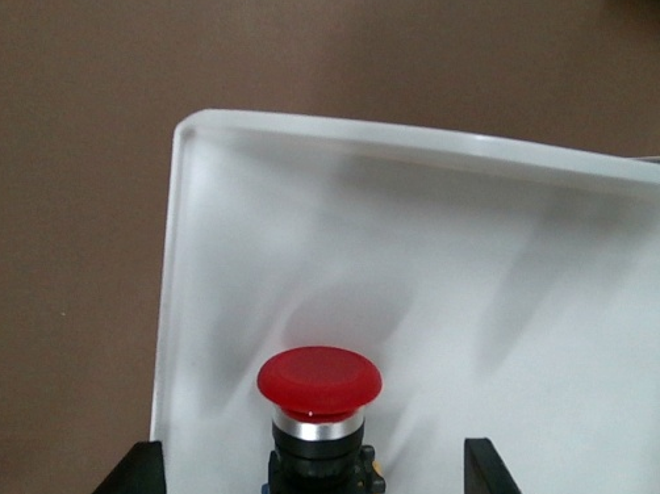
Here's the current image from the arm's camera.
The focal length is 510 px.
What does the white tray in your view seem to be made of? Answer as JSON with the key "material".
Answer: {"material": "plastic"}
fingertips—the red-capped button located at (317, 384) distance?
Answer: 0.022 meters.
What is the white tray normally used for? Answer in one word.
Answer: Holding
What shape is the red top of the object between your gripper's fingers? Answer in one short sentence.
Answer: It is round, like a mushroom cap.
